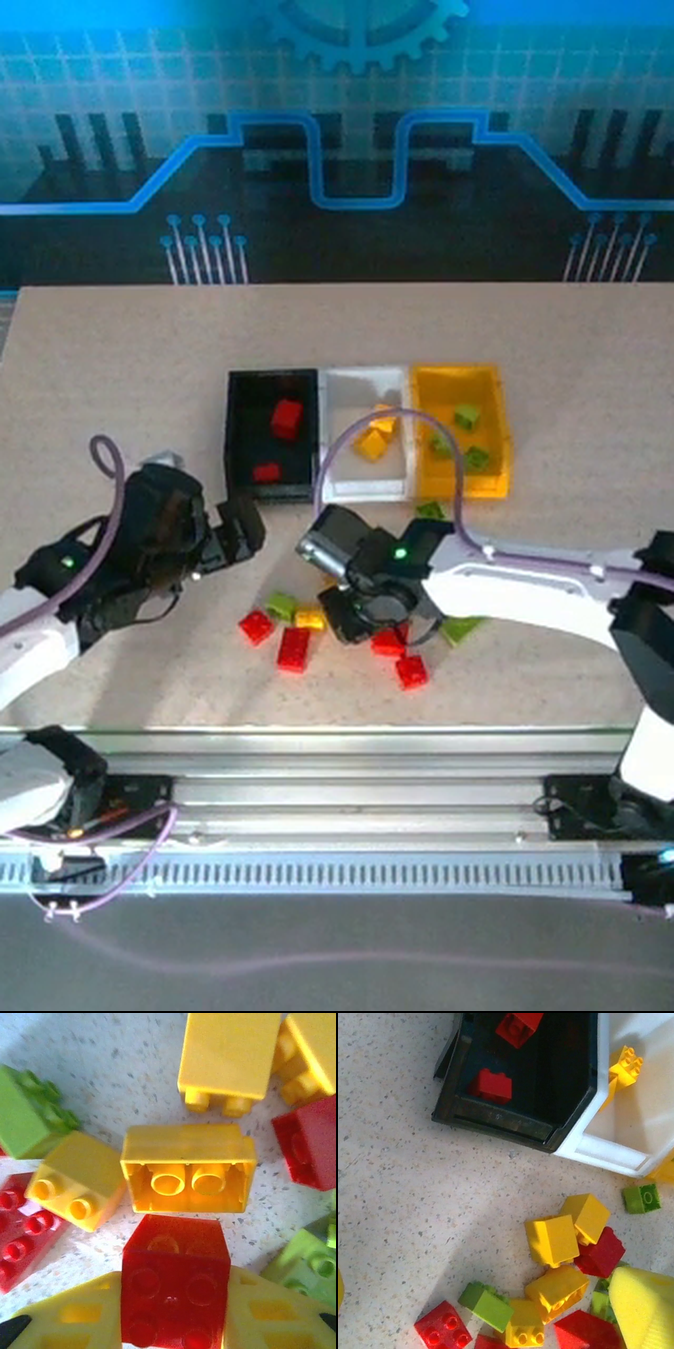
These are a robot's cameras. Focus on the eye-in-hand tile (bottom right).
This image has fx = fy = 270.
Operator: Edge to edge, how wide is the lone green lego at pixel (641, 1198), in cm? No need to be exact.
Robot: around 4 centimetres
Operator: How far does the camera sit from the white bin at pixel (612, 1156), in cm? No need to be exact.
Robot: around 27 centimetres
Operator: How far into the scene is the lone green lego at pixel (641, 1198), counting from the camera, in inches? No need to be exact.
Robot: around 12 inches
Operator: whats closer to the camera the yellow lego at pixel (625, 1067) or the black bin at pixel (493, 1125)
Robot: the black bin
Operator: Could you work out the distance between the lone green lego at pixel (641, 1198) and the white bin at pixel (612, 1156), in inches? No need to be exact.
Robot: around 3 inches
